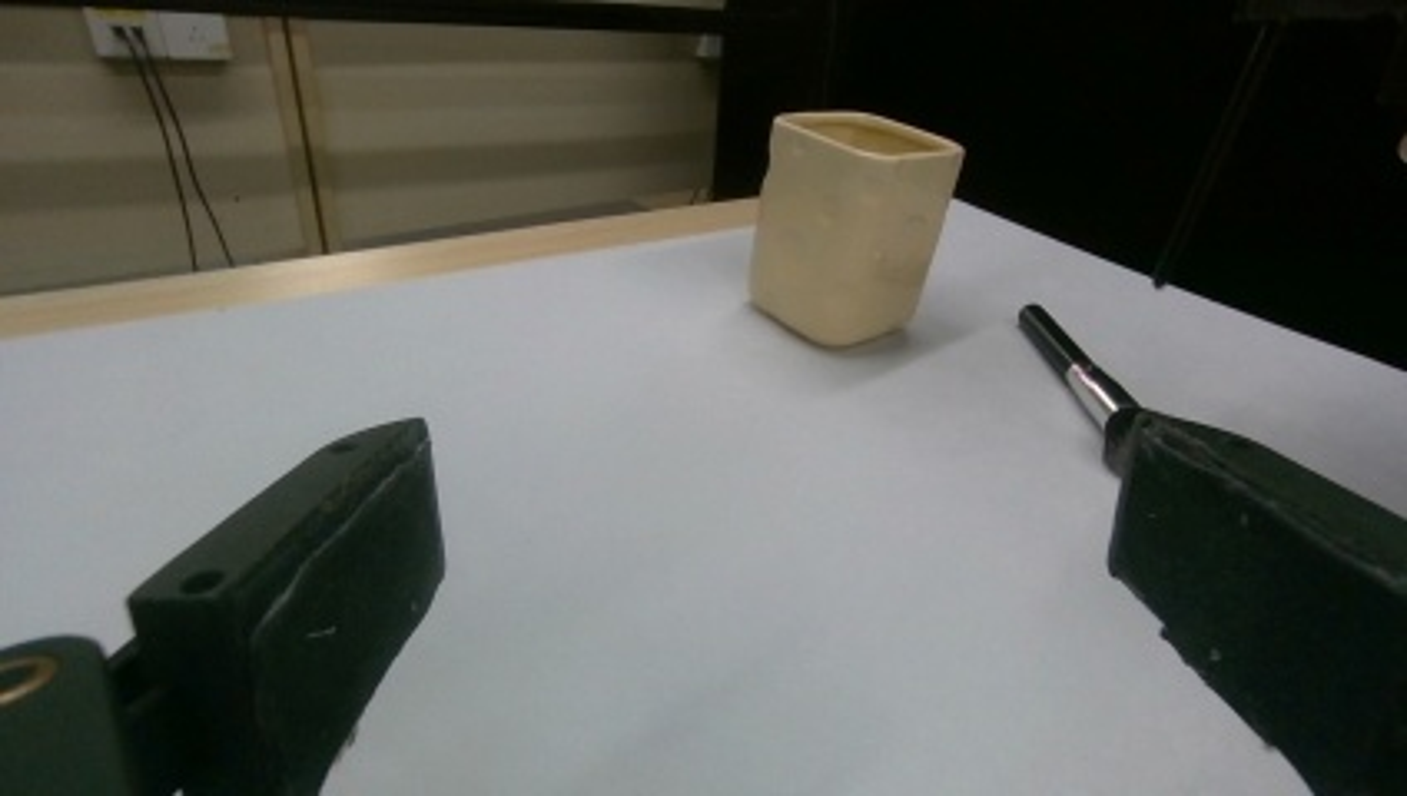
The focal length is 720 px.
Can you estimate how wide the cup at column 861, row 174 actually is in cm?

The cup at column 861, row 174 is approximately 9.5 centimetres in width.

